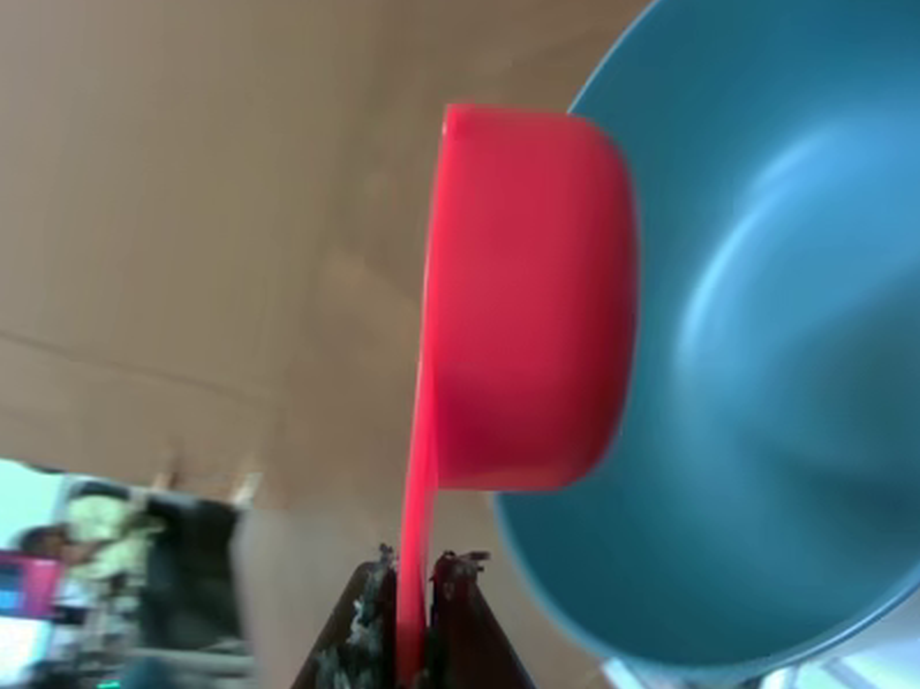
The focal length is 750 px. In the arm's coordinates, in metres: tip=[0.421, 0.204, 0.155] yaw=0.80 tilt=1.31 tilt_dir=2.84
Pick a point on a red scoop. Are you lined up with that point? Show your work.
Red scoop: pixel (533, 226)
Spot straight below the gripper: (773, 659)
Gap right in the image ≈ 0.027 m (measured parallel to the ground, though from here the point appears left of the landing spot)
Gap up in the image ≈ 0.042 m
Image right, in the arm's axes = (cos(yaw), sin(yaw)) = (cos(0.80), sin(0.80)) = (0.697, 0.717)
Image up, in the arm's axes = (-sin(yaw), cos(yaw)) = (-0.717, 0.697)
Move = gap right · image right + gap up · image up = 0.027 · (0.697, 0.717) + 0.042 · (-0.717, 0.697) = (-0.011, 0.049) m
New position = tip + move = (0.421, 0.204) + (-0.011, 0.049) = (0.410, 0.253) m
Distance to move = √((-0.011)² + 0.049²) = 0.050 m
Lined up (within 0.02 m)? 0.050 ≥ 0.02, so no
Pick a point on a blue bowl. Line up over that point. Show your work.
Blue bowl: pixel (845, 95)
Spot straight below the gripper: (773, 659)
Gap right in the image ≈ 0.030 m
Gap up in the image ≈ 0.137 m
Image right, in the arm's axes = (cos(yaw), sin(yaw)) = (cos(0.80), sin(0.80)) = (0.697, 0.717)
Image up, in the arm's axes = (-sin(yaw), cos(yaw)) = (-0.717, 0.697)
Move = gap right · image right + gap up · image up = 0.030 · (0.697, 0.717) + 0.137 · (-0.717, 0.697) = (-0.077, 0.117) m
New position = tip + move = (0.421, 0.204) + (-0.077, 0.117) = (0.344, 0.321) m
Distance to move = √((-0.077)² + 0.117²) = 0.140 m
Lined up before moving (within 0.02 m)? 0.140 ≥ 0.02, so no
